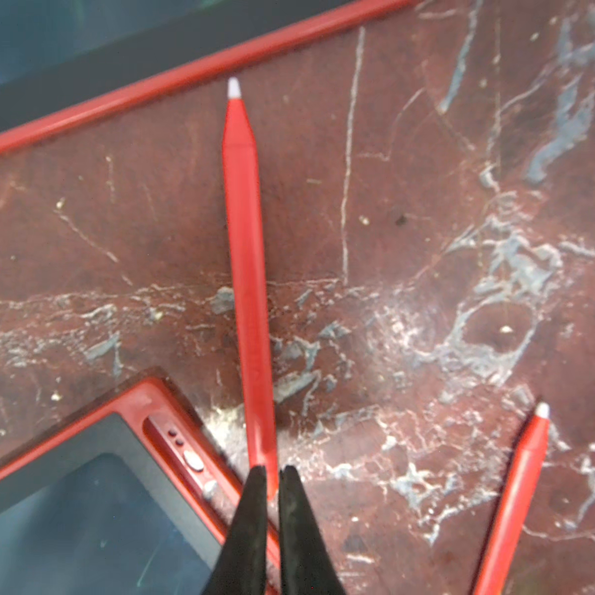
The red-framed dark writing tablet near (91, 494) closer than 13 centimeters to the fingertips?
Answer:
yes
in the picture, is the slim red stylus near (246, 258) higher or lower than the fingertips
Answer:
higher
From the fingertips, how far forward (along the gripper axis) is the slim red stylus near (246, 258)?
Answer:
about 0.023 meters
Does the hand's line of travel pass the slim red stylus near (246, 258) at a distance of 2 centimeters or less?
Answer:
no
